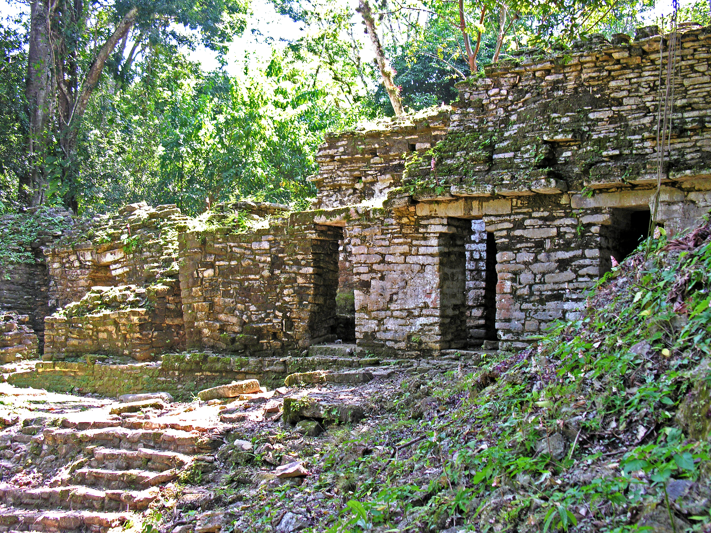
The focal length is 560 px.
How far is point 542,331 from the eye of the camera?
6691 millimetres

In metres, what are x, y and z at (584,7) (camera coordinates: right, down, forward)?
(2.83, -3.20, 6.96)

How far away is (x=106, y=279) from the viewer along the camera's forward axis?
42.2 feet

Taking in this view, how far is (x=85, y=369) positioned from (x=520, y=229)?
7959mm

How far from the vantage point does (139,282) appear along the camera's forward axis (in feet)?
38.0

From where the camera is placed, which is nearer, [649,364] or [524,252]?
[649,364]

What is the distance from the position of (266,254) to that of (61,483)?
4.39 metres

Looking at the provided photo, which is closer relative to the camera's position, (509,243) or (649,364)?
(649,364)

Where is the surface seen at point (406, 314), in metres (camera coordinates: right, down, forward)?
(0.70, 0.66, 7.73)

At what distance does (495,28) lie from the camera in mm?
15469

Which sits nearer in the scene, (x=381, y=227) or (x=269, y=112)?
(x=381, y=227)

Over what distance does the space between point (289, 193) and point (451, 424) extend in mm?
12863

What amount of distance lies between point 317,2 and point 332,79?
12.3ft

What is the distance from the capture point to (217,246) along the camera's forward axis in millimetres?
9570

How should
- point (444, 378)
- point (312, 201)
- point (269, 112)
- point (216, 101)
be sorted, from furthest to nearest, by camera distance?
point (216, 101) > point (269, 112) > point (312, 201) > point (444, 378)

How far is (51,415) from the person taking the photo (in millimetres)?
7695

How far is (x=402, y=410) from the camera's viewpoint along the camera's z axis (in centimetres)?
541

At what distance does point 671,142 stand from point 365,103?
12892mm

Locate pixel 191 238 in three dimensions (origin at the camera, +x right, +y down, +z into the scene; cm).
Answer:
(-286, -49, 983)

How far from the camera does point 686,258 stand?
3705 millimetres

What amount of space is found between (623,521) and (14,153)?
70.3 feet

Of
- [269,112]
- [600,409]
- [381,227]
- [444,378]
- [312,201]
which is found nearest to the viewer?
[600,409]

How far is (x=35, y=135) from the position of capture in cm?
1845
